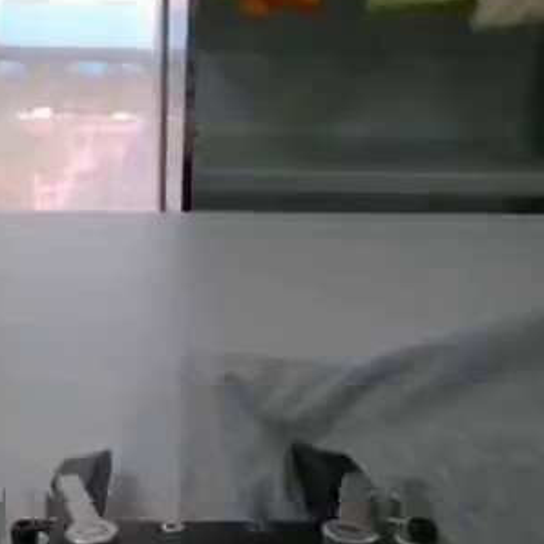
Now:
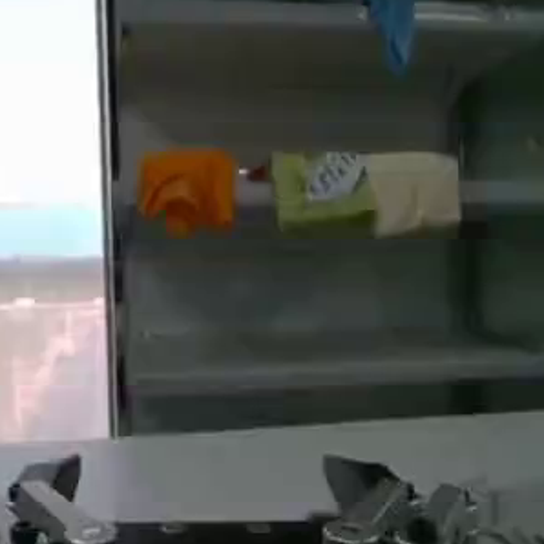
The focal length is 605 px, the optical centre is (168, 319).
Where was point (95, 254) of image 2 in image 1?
[143, 47]
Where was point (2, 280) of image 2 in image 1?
[48, 66]
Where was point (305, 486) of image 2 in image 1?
[414, 262]
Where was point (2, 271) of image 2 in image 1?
[48, 56]
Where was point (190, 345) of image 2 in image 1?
[248, 146]
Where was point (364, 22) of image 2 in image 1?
out of view
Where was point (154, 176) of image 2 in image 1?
out of view
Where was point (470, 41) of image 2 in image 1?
out of view
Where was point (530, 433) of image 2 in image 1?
out of view
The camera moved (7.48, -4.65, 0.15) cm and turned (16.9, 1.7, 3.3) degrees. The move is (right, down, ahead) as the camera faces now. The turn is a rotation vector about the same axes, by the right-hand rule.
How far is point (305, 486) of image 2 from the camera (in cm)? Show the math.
In image 1: (414, 262)
Lens distortion: small
Corrected for the turn = (414, 262) rotated by (-16.9, -1.7, -3.3) degrees = (398, 428)
Parallax in x = 398 - 305 = 93 px
Pixels from centre = 398 - 168 = 230 px
Depth = (focal length * move right - pixels from centre * move ahead) / parallax = (605 * 7.48 - 230 * 0.15) / 93 = (4525.4 - 34.5) / 93 = 4490.9 / 93 = 48.3 cm
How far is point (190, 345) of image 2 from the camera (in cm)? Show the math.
In image 1: (248, 146)
Lens distortion: small
Corrected for the turn = (248, 146) rotated by (-16.9, -1.7, -3.3) degrees = (222, 326)
Parallax in x = 222 - 190 = 32 px
Pixels from centre = 222 - 168 = 54 px
Depth = (focal length * move right - pixels from centre * move ahead) / parallax = (605 * 7.48 - 54 * 0.15) / 32 = (4525.4 - 8.1) / 32 = 4517.3 / 32 = 141.2 cm
